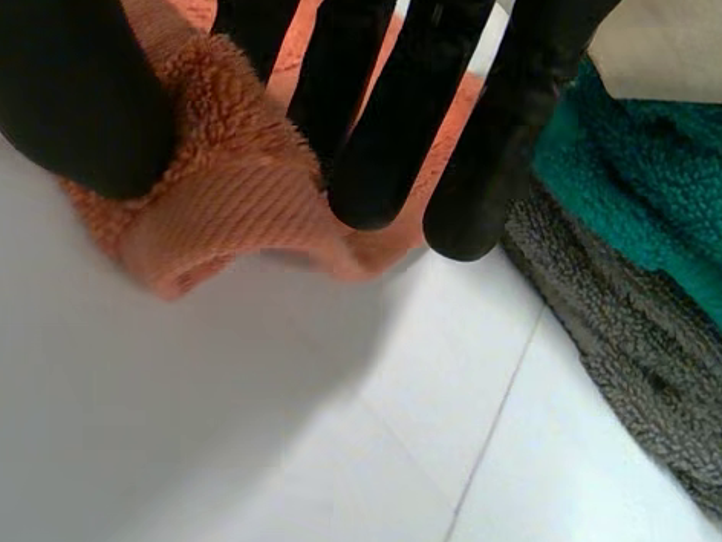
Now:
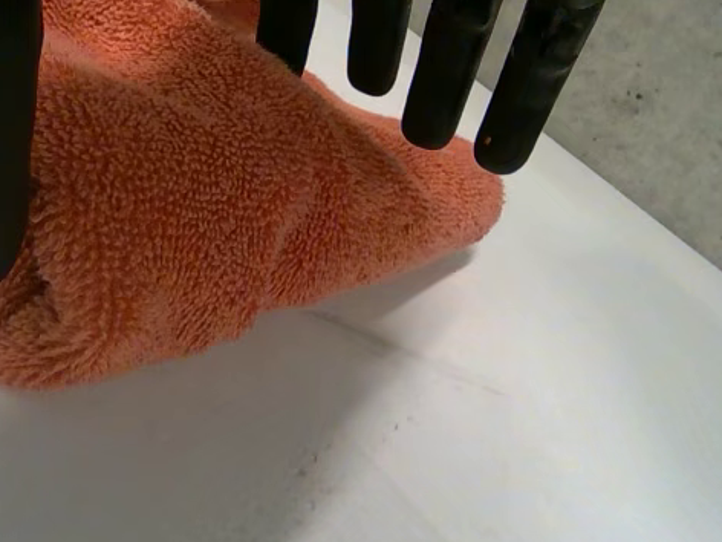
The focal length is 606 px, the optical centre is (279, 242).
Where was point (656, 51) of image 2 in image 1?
out of view
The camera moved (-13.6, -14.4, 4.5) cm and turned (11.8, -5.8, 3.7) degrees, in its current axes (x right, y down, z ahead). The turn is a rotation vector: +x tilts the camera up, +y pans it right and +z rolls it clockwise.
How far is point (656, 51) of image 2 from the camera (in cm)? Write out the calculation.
Match in image 1: out of view, so can't triangulate
Estimated depth: about 55.2 cm
